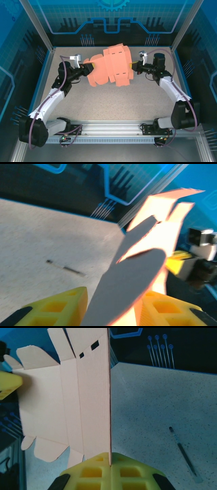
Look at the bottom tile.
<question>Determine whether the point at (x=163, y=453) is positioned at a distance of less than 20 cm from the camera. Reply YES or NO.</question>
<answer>NO</answer>
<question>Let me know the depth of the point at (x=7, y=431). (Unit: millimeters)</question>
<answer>The depth is 712 mm.</answer>
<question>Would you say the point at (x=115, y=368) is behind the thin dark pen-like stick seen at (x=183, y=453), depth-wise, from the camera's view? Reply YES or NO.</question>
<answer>YES</answer>
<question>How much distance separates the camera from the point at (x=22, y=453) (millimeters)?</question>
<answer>Estimated at 621 mm.</answer>
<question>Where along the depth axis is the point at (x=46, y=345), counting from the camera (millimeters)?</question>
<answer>Around 666 mm.</answer>
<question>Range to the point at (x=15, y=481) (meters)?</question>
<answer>About 0.490 m.</answer>
